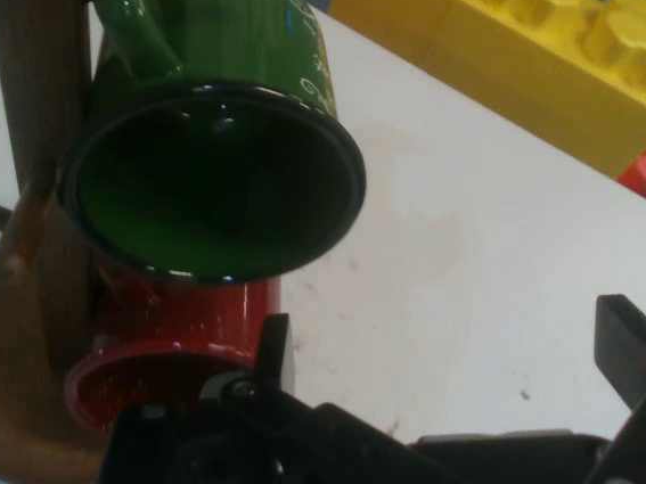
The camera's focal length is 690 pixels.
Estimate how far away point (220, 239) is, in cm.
25.0
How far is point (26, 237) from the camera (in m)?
0.187
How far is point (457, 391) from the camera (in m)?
0.446
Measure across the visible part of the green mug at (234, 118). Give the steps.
Actual size ≈ 7.7 cm
Opposite edges: (90, 100), (347, 133)
Apparent size = √((347 - 90)² + (133 - 100)²) = 259 px
